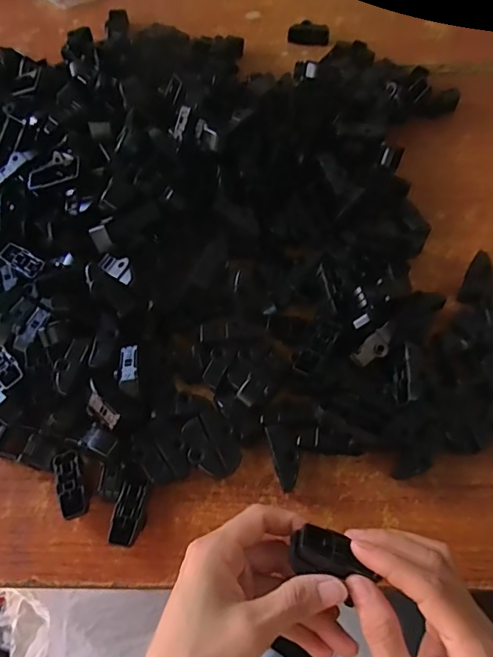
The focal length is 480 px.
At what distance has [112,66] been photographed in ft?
1.623

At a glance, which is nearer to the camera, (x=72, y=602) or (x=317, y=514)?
(x=317, y=514)

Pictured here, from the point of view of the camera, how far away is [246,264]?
41.2 cm

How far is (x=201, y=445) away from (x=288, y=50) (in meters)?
0.477

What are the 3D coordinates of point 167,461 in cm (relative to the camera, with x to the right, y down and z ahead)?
(-5.6, 9.3, 33.9)

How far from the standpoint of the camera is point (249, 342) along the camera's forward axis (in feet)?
1.240

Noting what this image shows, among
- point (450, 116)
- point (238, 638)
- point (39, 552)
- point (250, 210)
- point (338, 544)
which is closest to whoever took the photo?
point (238, 638)

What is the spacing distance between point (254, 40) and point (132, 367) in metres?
0.443

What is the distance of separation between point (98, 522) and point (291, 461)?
0.462ft

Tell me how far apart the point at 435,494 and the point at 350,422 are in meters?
0.080

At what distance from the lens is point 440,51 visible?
55.4 cm

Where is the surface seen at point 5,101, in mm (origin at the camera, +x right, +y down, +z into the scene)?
(-256, -241, 510)

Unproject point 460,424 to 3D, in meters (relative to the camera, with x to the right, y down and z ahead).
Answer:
(0.150, 0.067, 0.338)

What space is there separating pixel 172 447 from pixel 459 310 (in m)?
0.251

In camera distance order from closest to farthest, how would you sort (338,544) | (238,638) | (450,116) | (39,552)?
(238,638), (338,544), (39,552), (450,116)

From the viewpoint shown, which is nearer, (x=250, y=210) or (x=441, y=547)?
(x=441, y=547)

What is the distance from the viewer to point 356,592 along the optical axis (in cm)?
25.1

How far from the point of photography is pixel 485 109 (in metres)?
0.504

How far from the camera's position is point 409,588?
0.793 ft

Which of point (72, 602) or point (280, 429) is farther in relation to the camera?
point (72, 602)

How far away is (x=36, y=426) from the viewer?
352 millimetres

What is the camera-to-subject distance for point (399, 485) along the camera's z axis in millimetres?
339

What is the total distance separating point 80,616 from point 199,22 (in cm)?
66.7
